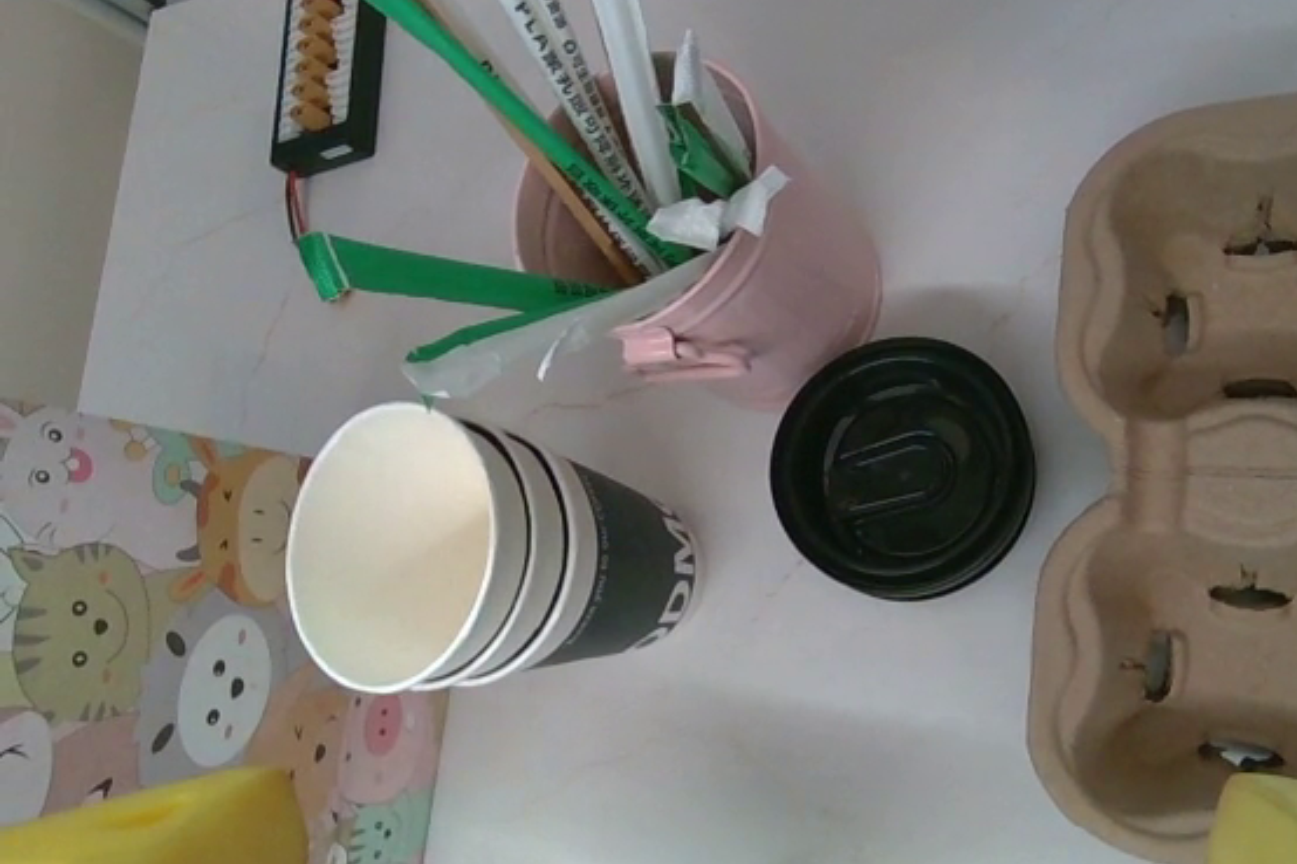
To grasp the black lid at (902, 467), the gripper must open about 89 mm.
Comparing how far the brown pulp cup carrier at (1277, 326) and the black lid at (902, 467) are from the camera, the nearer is the brown pulp cup carrier.
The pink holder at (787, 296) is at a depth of 311 mm.
